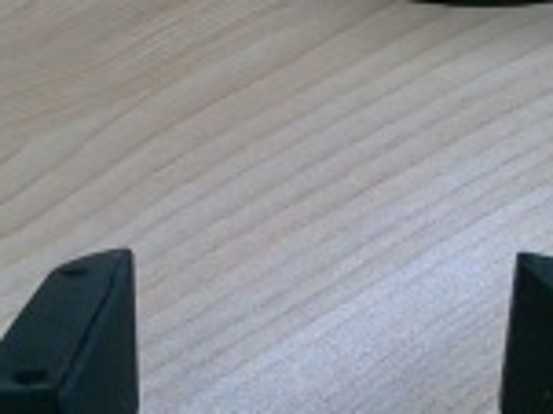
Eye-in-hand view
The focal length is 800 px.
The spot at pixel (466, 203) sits 7 in from the camera.
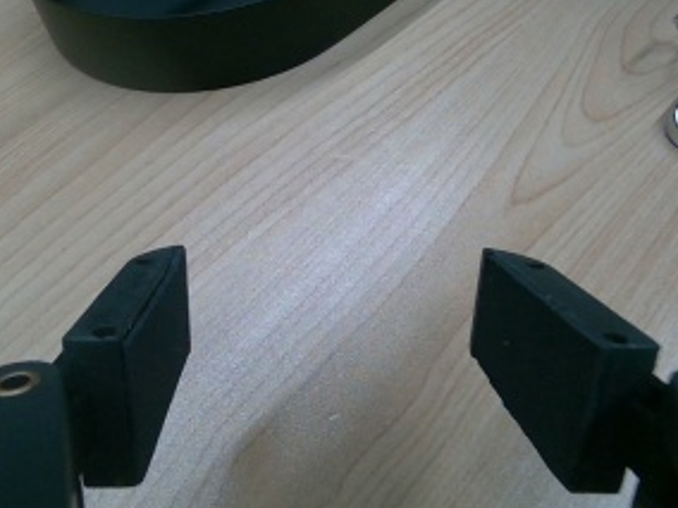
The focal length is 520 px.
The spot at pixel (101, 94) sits 7 in from the camera.
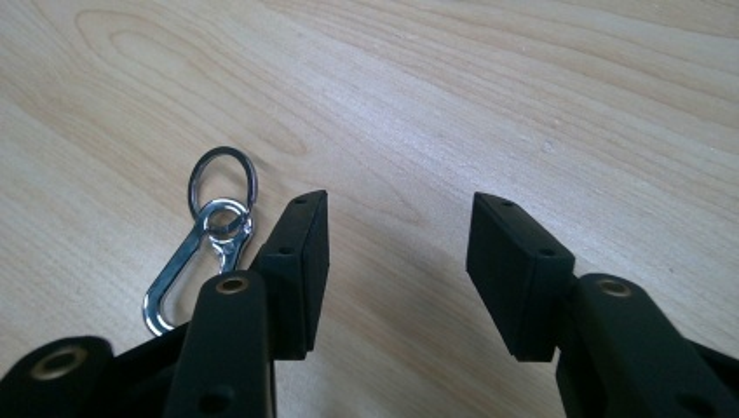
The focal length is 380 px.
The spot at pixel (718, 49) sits 6 in from the camera.
